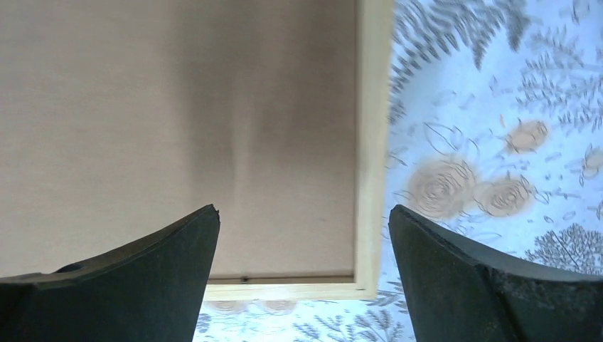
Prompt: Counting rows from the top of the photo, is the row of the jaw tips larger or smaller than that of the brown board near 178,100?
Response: The row number is larger for the jaw tips.

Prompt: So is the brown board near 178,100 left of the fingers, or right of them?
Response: Hmm, left.

